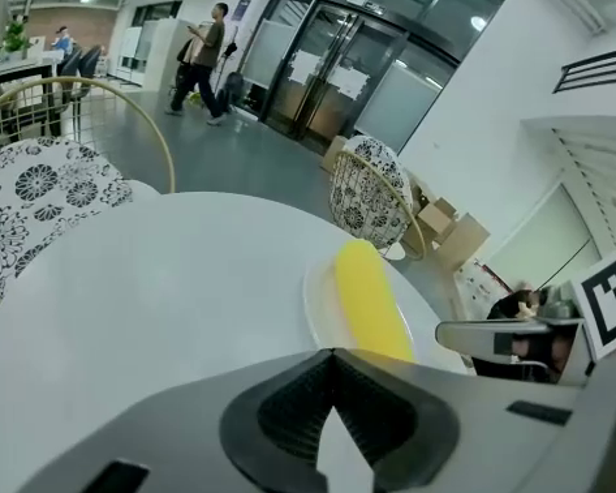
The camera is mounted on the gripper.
Q1. the spot at pixel (349, 134) vs the spot at pixel (371, 273), which is further away
A1. spot at pixel (349, 134)

Q2. Which object has the greater depth, the spot at pixel (447, 354) or the corn at (370, 299)?
A2. spot at pixel (447, 354)

Q3. Would you say the spot at pixel (440, 331) or the spot at pixel (474, 352) is farther from the camera?
A3. spot at pixel (440, 331)

Q4. Roughly how far is the corn at (370, 299) from the spot at pixel (371, 273) in the actual scene? Report lengths in cm. Leave out the unit.
A4. 2.7

